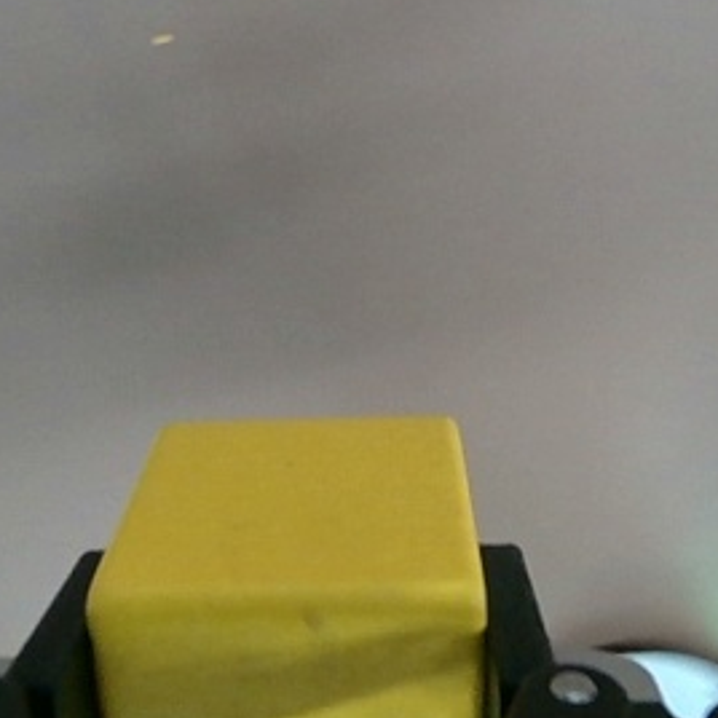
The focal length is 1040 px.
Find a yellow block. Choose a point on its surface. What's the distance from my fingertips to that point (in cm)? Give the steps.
Where the fingertips would meet: pixel (299, 596), depth ≈ 16.4 cm
Yellow block: pixel (288, 604), depth ≈ 12.4 cm
Forward = object depth − fingertip depth = 12.4 − 16.4 = -4.0 cm
Right of the fingertips ≈ 0.1 cm
Down from the fingertips ≈ -1.4 cm
Straight-line distance = √(forward² + right² + down²) = √((-4.0)² + 0.1² + (-1.4)²) = 4.2 cm
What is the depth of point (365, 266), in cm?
52.1
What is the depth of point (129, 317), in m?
0.54
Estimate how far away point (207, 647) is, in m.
0.12
